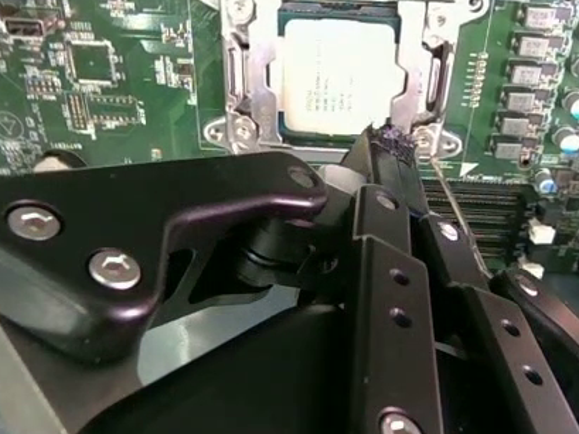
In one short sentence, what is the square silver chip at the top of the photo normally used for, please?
It is a processor, normally used to carry out a computer's instructions and calculations.
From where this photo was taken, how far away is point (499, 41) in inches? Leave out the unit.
7.7
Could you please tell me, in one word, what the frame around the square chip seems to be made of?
Metal
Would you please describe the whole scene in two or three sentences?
A black robotic gripper with visible screws fills the lower part of the view, reaching over a green circuit board. Near the top, a square silver chip sits inside a metal frame. Small electronic components and dark slots can be seen around it on the board.
